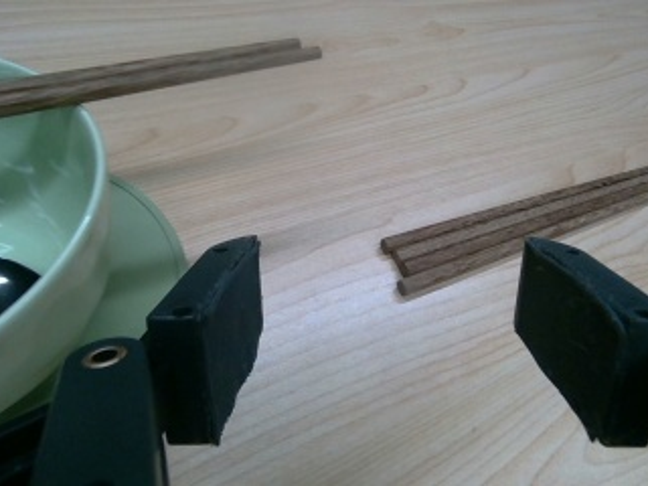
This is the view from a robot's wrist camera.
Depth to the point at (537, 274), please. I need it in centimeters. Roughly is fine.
9 cm.
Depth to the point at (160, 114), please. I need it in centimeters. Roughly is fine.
24 cm.
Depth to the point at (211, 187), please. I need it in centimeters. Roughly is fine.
22 cm.
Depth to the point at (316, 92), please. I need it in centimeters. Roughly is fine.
27 cm.
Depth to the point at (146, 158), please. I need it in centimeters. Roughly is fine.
22 cm.
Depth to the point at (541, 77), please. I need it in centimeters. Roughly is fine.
33 cm.
